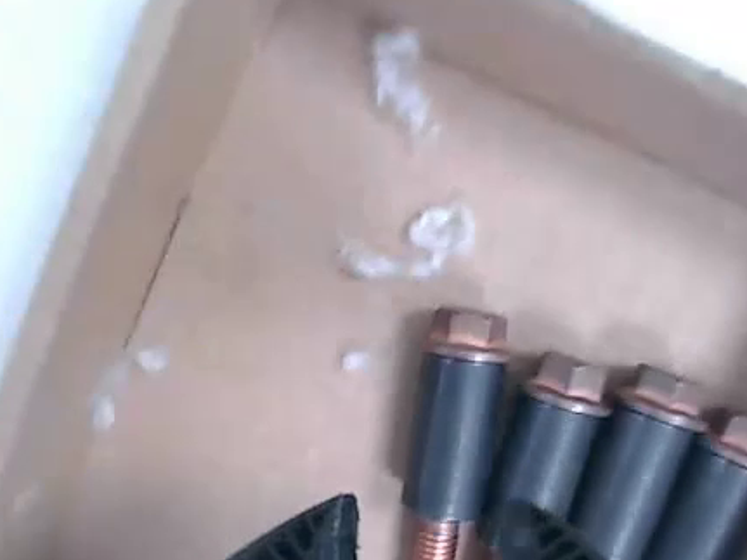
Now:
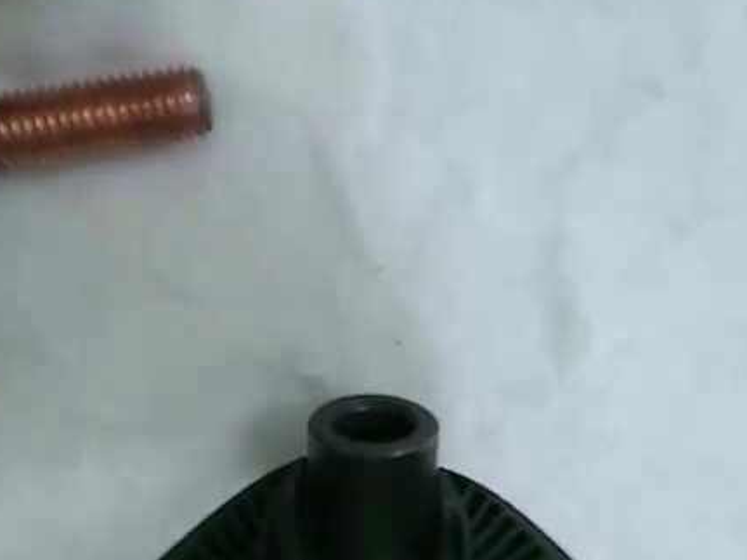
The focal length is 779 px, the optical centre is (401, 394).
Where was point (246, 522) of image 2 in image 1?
on the gripper
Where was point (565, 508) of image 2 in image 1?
out of view
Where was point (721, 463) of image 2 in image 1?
out of view
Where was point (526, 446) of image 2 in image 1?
out of view
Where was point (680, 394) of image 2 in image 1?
out of view
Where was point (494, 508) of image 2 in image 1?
on the gripper
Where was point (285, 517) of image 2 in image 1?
on the gripper
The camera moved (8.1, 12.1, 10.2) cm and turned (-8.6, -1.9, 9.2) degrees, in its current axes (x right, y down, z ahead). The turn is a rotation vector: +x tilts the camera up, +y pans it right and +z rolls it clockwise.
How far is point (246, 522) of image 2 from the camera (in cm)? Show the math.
Same point in image 1: it moves with the camera, so can't triangulate
Estimated depth: about 11.3 cm
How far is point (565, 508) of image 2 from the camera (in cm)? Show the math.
Same point in image 1: out of view, so can't triangulate
Estimated depth: about 13.7 cm
